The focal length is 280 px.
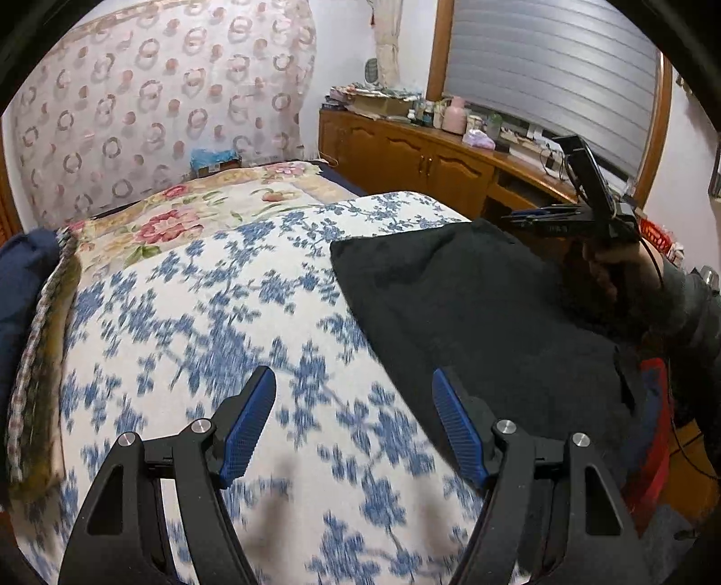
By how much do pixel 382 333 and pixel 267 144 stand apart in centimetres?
199.9

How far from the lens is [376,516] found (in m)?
0.12

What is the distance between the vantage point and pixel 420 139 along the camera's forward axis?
3.984ft

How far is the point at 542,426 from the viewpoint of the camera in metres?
0.15

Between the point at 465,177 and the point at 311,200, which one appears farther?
the point at 465,177

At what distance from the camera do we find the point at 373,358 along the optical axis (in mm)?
194

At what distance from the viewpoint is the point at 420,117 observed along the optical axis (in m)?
1.40

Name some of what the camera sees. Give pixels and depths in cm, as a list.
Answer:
- black garment (473,315): 22.7 cm
- blue-flowered blanket (203,324): 19.9 cm

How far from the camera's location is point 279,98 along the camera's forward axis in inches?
59.88

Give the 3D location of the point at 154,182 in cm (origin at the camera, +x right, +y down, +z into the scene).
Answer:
(-131.5, -80.1, 136.9)

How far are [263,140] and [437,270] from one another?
193.7 cm

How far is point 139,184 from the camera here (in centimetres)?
130.5

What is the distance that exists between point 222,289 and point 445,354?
0.19 meters

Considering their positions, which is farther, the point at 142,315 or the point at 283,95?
the point at 283,95

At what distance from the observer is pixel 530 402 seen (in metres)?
0.17

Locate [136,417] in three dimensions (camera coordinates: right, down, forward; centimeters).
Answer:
(-14.6, 7.7, 13.4)

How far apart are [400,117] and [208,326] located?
1.69 m

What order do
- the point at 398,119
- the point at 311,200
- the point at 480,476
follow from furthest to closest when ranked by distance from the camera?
the point at 398,119, the point at 311,200, the point at 480,476
